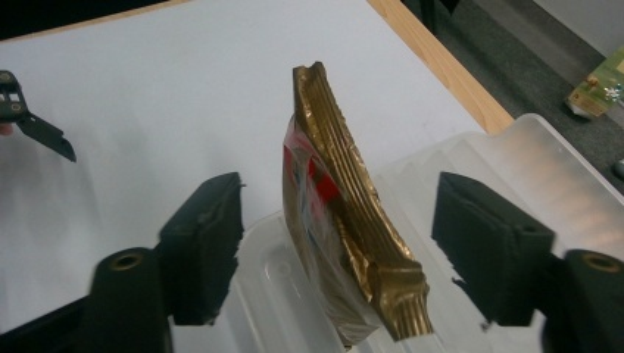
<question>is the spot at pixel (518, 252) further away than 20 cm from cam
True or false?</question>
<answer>false</answer>
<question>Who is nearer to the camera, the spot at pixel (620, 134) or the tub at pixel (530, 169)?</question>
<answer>the tub at pixel (530, 169)</answer>
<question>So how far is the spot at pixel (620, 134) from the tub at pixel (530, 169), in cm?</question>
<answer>139.2 cm</answer>
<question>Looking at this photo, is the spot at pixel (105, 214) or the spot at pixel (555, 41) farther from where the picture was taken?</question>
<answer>the spot at pixel (555, 41)</answer>
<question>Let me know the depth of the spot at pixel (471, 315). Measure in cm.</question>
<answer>24.5 cm</answer>
